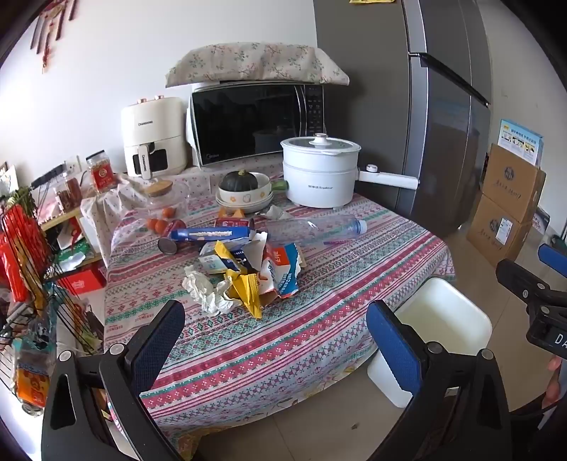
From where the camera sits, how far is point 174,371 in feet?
0.799

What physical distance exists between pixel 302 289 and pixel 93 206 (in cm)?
72.3

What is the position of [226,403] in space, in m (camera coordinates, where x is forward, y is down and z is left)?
(0.225, 0.220, 0.068)

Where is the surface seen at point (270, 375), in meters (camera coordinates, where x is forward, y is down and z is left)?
(0.251, 0.183, 0.009)

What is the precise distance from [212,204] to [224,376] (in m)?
0.528

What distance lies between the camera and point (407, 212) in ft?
2.126

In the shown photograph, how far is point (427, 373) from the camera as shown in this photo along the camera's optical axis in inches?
1.98

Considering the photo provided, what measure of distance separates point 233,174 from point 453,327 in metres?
0.709

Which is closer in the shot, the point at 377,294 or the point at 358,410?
the point at 377,294

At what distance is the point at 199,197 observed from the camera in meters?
0.652

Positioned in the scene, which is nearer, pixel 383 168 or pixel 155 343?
pixel 155 343

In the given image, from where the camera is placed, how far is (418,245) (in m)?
0.445

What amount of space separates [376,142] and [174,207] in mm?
734

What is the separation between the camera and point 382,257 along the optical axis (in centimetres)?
42.5

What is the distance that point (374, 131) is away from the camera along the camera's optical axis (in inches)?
26.62

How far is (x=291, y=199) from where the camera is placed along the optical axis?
2.078 ft

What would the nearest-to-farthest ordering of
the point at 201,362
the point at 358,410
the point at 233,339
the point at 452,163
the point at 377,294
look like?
the point at 201,362 → the point at 233,339 → the point at 377,294 → the point at 358,410 → the point at 452,163

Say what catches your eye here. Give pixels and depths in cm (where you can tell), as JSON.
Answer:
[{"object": "dark squash", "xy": [238, 181], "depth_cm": 55.0}, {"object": "red can", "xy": [236, 222]}, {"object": "microwave", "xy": [257, 122], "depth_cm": 61.6}, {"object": "blue tube-shaped packet", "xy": [213, 234], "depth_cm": 40.7}, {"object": "grey refrigerator", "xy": [443, 106]}, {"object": "crumpled white tissue", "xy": [206, 289], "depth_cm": 30.9}]
